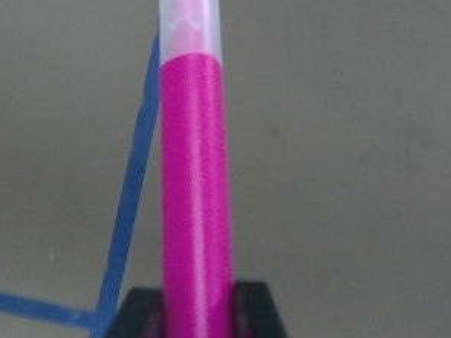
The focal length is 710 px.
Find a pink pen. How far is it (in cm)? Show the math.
Position in the image: (197, 248)
Edges: (162, 186), (228, 184)
Size in pixels = √((228 - 162)² + (186 - 184)²) = 66 px
True size ≈ 1.5 cm
Depth = focal length × true size / size in pixels = 710 × 1.5 / 66 = 16.1 cm
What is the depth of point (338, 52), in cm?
37.1
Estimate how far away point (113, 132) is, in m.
0.368
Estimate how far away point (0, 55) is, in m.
0.367
